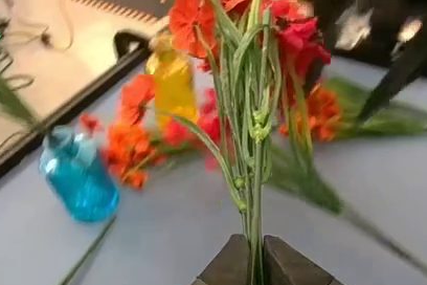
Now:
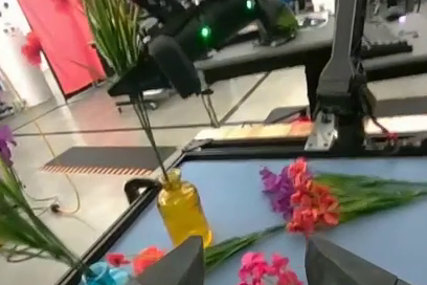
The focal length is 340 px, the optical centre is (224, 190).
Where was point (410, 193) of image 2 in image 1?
[420, 124]
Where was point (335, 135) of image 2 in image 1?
[366, 33]
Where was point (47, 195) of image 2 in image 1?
[38, 20]
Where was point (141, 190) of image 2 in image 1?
[132, 46]
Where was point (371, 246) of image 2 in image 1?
[358, 172]
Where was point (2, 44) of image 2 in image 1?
out of view
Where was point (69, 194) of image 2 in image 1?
[61, 26]
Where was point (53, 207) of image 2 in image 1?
[44, 38]
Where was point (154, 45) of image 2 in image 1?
out of view
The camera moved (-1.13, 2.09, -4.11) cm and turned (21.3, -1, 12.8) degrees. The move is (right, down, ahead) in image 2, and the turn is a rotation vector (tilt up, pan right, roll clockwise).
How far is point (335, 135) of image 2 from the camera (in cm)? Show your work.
Match in image 1: (366, 33)
Lens distortion: small
Corrected for the turn = (366, 33) rotated by (-21.3, 1, -12.8) degrees = (336, 143)
Parallax in y = 143 - 135 = 8 px, too small to triangulate
Estimated depth ≈ 66.7 cm
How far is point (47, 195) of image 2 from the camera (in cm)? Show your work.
Match in image 1: (38, 20)
Lens distortion: small
Corrected for the turn = (38, 20) rotated by (-21.3, 1, -12.8) degrees = (44, 198)
Parallax in x = 44 - 47 = -3 px, too small to triangulate
Estimated depth ≈ 289.7 cm
